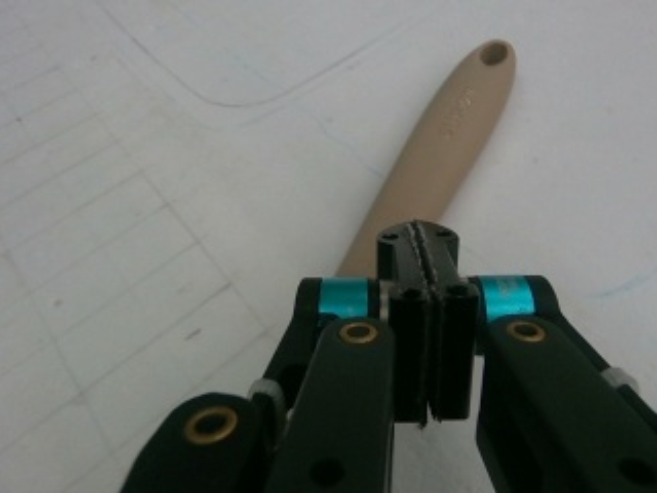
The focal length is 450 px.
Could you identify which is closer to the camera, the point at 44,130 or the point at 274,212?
the point at 274,212

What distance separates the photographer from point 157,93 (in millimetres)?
175

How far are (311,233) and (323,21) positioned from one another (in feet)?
0.342

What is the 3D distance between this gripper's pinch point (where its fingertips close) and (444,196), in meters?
0.032

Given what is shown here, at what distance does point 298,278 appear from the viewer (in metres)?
0.130

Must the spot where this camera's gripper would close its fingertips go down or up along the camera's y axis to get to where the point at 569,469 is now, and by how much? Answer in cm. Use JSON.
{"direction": "down", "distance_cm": 1.7}

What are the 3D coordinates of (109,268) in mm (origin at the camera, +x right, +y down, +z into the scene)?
(-65, 6, 139)

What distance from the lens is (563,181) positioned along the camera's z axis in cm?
13.3

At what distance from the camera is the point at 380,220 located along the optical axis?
119 mm

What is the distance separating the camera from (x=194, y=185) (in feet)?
0.495

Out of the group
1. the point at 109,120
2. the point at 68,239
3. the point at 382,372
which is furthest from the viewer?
the point at 109,120

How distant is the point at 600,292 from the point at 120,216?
0.475 ft

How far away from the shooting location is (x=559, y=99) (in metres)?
0.150

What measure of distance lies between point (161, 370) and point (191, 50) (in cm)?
13.1

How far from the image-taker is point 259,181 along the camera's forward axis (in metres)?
0.148

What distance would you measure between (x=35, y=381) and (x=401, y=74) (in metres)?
0.150

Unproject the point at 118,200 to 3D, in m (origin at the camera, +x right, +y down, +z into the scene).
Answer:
(-0.068, -0.015, 0.151)

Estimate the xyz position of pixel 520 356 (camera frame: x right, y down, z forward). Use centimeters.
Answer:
(2.7, 1.5, 6.0)

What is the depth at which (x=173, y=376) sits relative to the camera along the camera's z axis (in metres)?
0.120

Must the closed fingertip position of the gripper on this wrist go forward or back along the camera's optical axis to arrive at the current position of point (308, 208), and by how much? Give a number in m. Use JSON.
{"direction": "forward", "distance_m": 0.030}

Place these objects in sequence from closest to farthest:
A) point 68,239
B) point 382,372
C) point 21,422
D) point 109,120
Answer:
point 382,372 → point 21,422 → point 68,239 → point 109,120

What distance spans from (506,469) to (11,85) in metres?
0.219

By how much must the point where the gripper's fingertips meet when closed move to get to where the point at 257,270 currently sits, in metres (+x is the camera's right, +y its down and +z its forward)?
(-0.039, 0.001, 0.022)

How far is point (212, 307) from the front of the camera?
5.06 inches

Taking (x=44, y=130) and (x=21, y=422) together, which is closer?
(x=21, y=422)

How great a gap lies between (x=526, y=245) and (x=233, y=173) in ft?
0.314

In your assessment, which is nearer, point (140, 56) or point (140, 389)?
point (140, 389)
